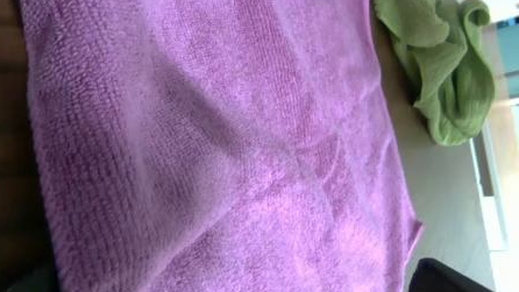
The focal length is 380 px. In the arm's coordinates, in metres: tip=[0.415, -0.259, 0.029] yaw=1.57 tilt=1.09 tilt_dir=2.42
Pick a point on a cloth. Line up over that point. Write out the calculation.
Cloth: pixel (234, 225)
Going straight down, the gripper lands at: (160, 271)
Gap right in the image ≈ 0.046 m
Gap up in the image ≈ 0.016 m
Image right, in the arm's axes = (cos(yaw), sin(yaw)) = (cos(1.57), sin(1.57)) = (0.001, 1.000)
Image up, in the arm's axes = (-sin(yaw), cos(yaw)) = (-1.000, 0.001)
Move = gap right · image right + gap up · image up = 0.046 · (0.001, 1.000) + 0.016 · (-1.000, 0.001) = (-0.016, 0.046) m
Goal = tip + move = (0.415, -0.259) + (-0.016, 0.046) = (0.399, -0.213) m
Distance to move = √((-0.016)² + 0.046²) = 0.049 m
Lined up before moving (within 0.02 m)? 0.049 ≥ 0.02, so no
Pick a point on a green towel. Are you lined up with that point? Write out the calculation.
Green towel: pixel (433, 26)
Going straight down, the gripper lands at: (160, 271)
Gap right in the image ≈ 0.282 m
Gap up in the image ≈ 0.211 m
Image right, in the arm's axes = (cos(yaw), sin(yaw)) = (cos(1.57), sin(1.57)) = (0.001, 1.000)
Image up, in the arm's axes = (-sin(yaw), cos(yaw)) = (-1.000, 0.001)
Move = gap right · image right + gap up · image up = 0.282 · (0.001, 1.000) + 0.211 · (-1.000, 0.001) = (-0.211, 0.282) m
Goal = tip + move = (0.415, -0.259) + (-0.211, 0.282) = (0.204, 0.023) m
Distance to move = √((-0.211)² + 0.282²) = 0.352 m
Lined up (within 0.02 m)? 0.352 ≥ 0.02, so no
